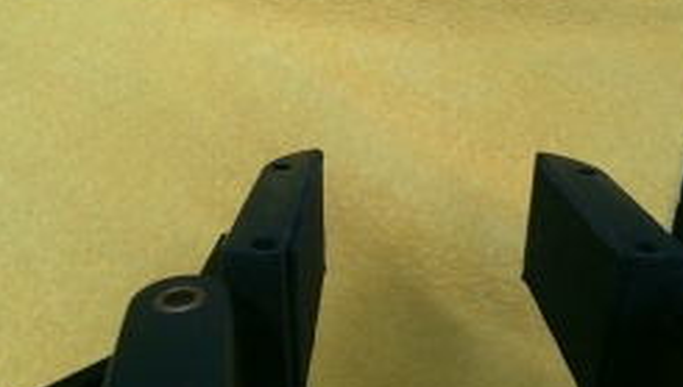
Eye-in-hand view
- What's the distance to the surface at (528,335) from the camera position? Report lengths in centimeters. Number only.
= 12.8
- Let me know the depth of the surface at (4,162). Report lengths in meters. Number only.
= 0.144
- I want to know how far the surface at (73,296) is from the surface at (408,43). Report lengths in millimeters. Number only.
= 106
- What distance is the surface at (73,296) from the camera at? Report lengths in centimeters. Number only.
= 12.9
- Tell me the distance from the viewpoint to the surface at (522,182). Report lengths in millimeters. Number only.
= 147
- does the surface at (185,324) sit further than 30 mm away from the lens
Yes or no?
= yes
